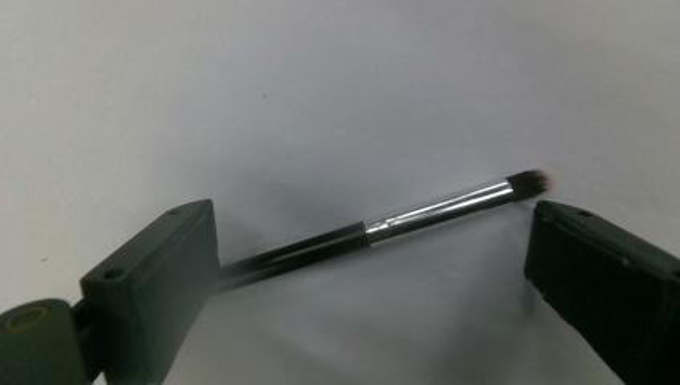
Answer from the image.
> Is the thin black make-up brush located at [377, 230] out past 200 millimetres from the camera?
no
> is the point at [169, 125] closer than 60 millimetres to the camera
no
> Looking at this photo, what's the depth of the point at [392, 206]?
approximately 104 millimetres
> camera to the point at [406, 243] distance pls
approximately 104 millimetres
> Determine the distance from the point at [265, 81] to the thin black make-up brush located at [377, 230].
approximately 58 millimetres
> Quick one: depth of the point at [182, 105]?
approximately 111 millimetres
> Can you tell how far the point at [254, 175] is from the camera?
approximately 108 millimetres
